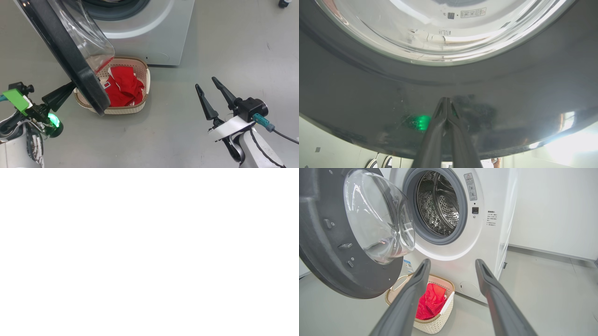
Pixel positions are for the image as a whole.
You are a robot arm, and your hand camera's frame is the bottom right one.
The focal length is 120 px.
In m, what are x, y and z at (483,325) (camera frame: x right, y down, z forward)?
(0.150, 0.271, 0.480)

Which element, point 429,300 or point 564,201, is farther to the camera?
point 564,201

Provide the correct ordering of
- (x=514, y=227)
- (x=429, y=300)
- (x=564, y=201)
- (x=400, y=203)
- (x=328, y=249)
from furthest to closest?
(x=514, y=227) > (x=564, y=201) > (x=429, y=300) > (x=400, y=203) > (x=328, y=249)

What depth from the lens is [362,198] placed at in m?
0.236

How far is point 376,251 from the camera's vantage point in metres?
0.274

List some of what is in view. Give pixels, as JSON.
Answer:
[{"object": "drum", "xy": [439, 207]}, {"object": "glass bowl", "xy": [376, 221]}]

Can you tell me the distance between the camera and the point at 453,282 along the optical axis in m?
0.578

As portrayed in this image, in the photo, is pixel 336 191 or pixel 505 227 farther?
pixel 505 227

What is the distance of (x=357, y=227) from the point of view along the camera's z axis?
0.758 ft

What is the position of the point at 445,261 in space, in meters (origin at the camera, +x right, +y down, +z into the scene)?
(-0.012, 0.001, 0.525)

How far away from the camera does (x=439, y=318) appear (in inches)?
15.82

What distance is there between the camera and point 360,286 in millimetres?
238

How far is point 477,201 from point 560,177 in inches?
24.30

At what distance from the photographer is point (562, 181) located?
22.38 inches

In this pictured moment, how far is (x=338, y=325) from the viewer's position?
1.693ft

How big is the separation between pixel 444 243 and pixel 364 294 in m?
0.331

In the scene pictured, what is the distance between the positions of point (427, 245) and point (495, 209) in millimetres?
336

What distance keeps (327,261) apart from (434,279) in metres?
0.412
